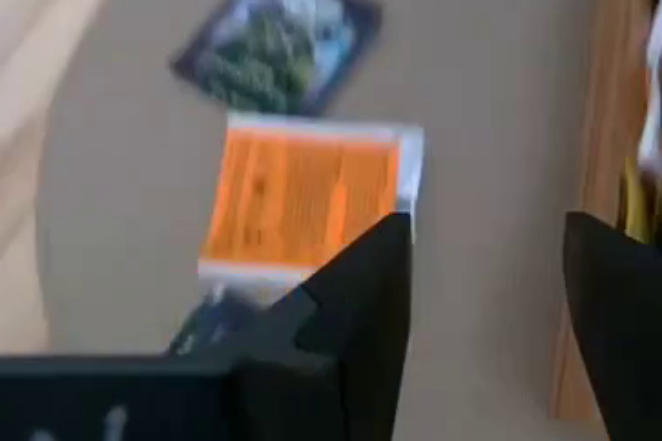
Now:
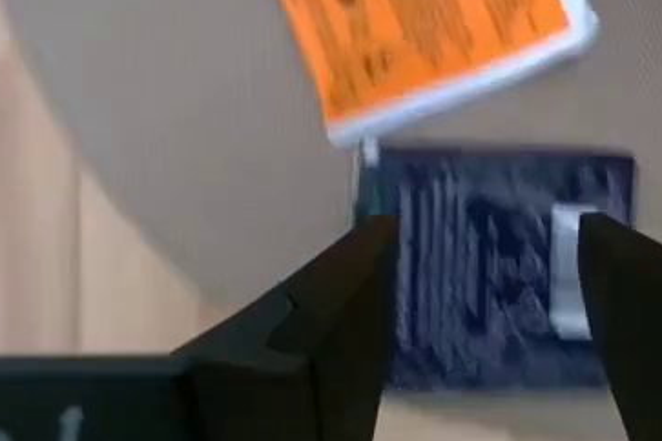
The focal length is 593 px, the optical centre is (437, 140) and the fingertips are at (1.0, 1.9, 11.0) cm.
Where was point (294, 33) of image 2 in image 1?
[216, 193]
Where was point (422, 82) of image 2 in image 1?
[275, 262]
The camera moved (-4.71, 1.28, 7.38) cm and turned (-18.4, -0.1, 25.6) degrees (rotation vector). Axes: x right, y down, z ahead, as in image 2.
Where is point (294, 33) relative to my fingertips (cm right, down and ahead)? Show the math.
Match in image 1: (216, 193)
Lens distortion: small
Corrected for the turn = (216, 193) rotated by (18.4, 0.1, -25.6) degrees = (220, 98)
Disparity in x = 220 - 294 = -74 px
Pixels from centre = 220 - 437 = -217 px
Depth = (focal length * move right - pixels from centre * move ahead) / disparity = (593 * (-4.71) - (-217) * 7.38) / (-74) = (-2793.03 - (-1601.46)) / (-74) = -1191.57 / (-74) = 16.1 cm
Right of the camera = (x - centre x) * depth / focal length = (294 - 437) * 16.1 / 593 = -3.9 cm
Down from the camera = (y - centre y) * depth / focal length = (33 - 140) * 16.1 / 593 = -2.9 cm
From the fingertips = (right, down, depth) - fingertips = (-3.9, -2.9, 16.1) - (1.0, 1.9, 11.0) = (-4.9, -4.8, 5.1) cm
Between the fingers? no
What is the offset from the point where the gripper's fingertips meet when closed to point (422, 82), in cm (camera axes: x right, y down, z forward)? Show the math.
Match in image 1: (275, 262)
Lens distortion: small
Corrected for the turn = (275, 262) rotated by (18.4, 0.1, -25.6) degrees = (306, 132)
Disparity in x = 306 - 422 = -116 px
Pixels from centre = 306 - 437 = -131 px
Depth = (focal length * move right - pixels from centre * move ahead) / disparity = (593 * (-4.71) - (-131) * 7.38) / (-116) = (-2793.03 - (-966.78)) / (-116) = -1826.25 / (-116) = 15.7 cm
Right of the camera = (x - centre x) * depth / focal length = (422 - 437) * 15.7 / 593 = -0.4 cm
Down from the camera = (y - centre y) * depth / focal length = (82 - 140) * 15.7 / 593 = -1.5 cm
From the fingertips = (right, down, depth) - fingertips = (-0.4, -1.5, 15.7) - (1.0, 1.9, 11.0) = (-1.4, -3.4, 4.7) cm
Between the fingers? no
